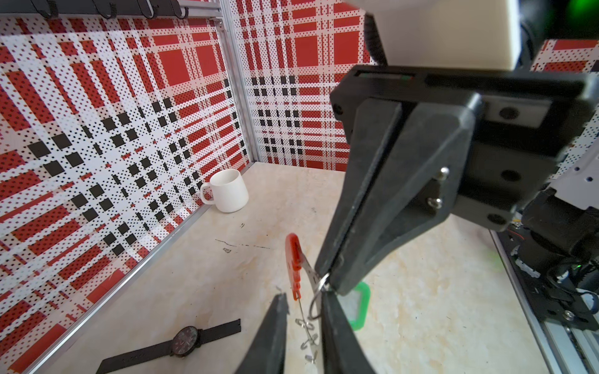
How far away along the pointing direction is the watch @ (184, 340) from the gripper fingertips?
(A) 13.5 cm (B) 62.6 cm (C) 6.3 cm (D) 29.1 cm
A
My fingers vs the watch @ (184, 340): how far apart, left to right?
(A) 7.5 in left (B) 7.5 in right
A
